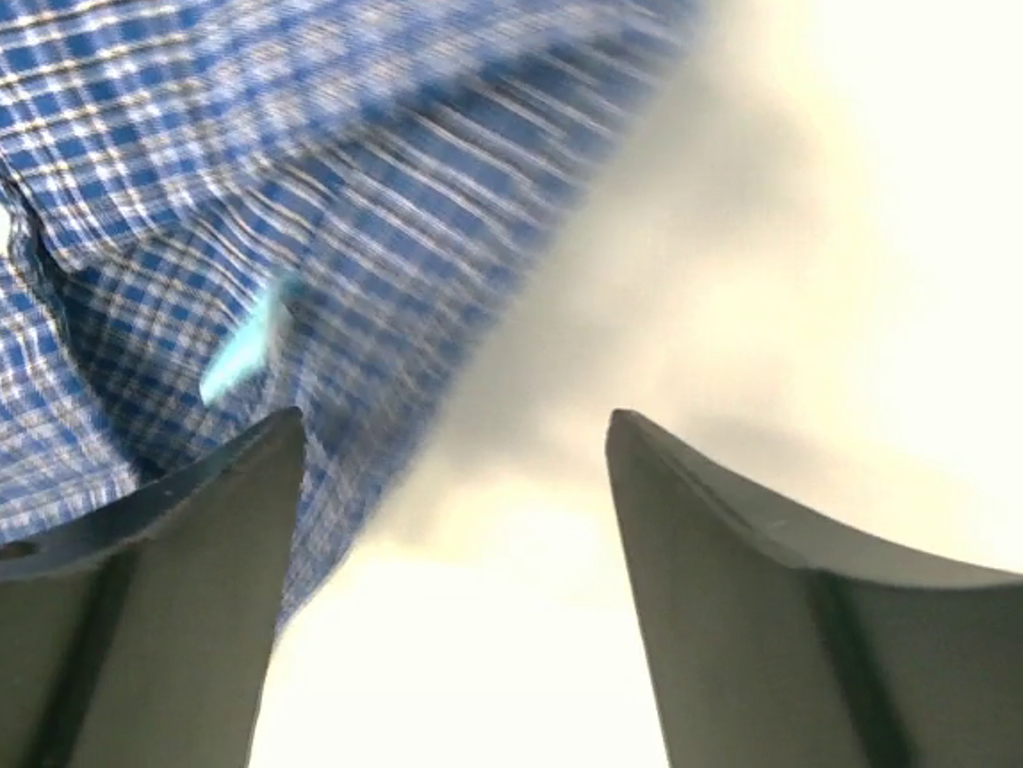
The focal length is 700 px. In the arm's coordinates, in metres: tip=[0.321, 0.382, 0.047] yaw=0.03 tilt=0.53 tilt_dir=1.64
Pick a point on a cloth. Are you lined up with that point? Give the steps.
Cloth: at (209, 104)
Spot straight below the gripper: (457, 353)
Gap right in the image: about -0.046 m
Gap up in the image: about 0.065 m
Image right, in the arm's axes = (cos(yaw), sin(yaw)) = (cos(0.03), sin(0.03)) = (1.000, 0.030)
Image up, in the arm's axes = (-sin(yaw), cos(yaw)) = (-0.030, 1.000)
Move = gap right * image right + gap up * image up = -0.046 * (1.000, 0.030) + 0.065 * (-0.030, 1.000) = (-0.048, 0.064) m
New position = tip + move = (0.321, 0.382) + (-0.048, 0.064) = (0.273, 0.446) m
Distance to move = sqrt((-0.048)^2 + 0.064^2) = 0.080 m
Lined up (within 0.02 m)? 0.080 >= 0.02, so no
